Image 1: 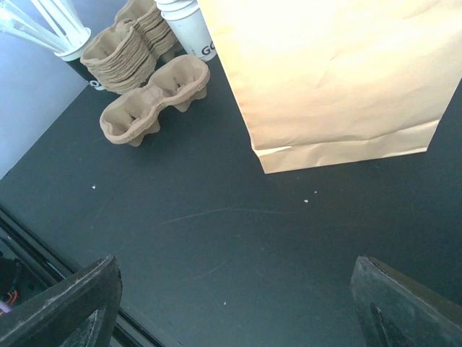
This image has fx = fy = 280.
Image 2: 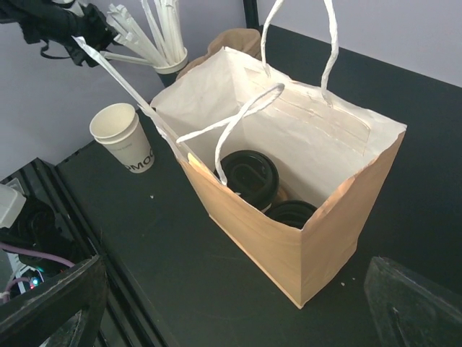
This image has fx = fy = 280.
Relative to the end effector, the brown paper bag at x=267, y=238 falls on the right.
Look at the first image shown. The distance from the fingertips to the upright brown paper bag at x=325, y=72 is 21.3 cm.
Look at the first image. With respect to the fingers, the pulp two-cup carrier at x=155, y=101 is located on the left.
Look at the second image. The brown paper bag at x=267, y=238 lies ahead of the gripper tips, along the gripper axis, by 11.5 cm.
